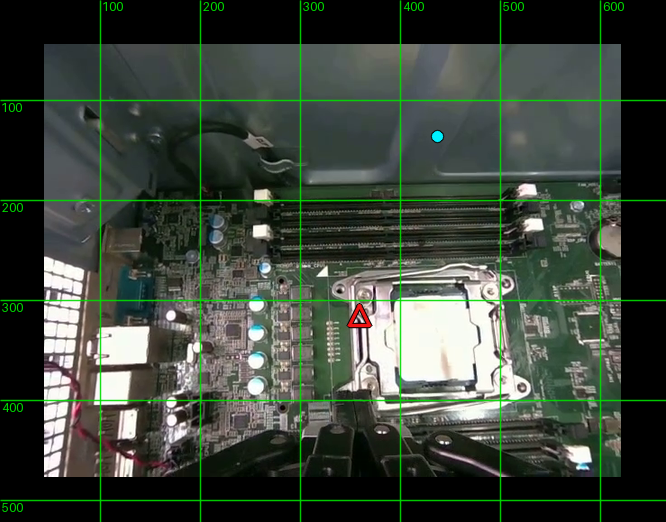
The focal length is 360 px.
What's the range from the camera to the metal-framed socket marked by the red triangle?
~19.3 centimeters.
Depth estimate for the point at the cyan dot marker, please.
~17.5 centimeters.
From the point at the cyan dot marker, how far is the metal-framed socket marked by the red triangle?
~9.9 centimeters.
